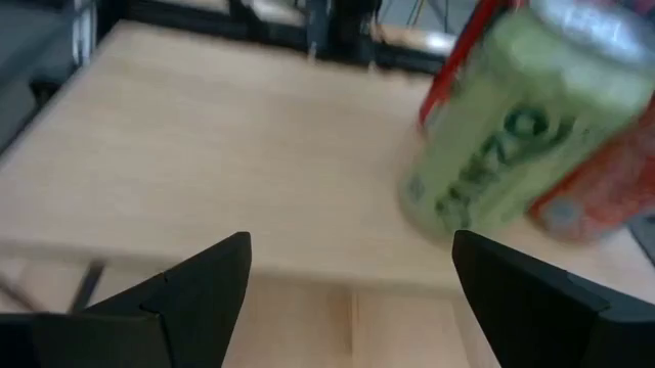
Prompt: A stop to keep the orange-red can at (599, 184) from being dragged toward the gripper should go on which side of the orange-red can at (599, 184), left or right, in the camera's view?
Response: Left.

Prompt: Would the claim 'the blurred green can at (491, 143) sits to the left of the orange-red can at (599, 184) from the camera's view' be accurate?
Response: Yes.

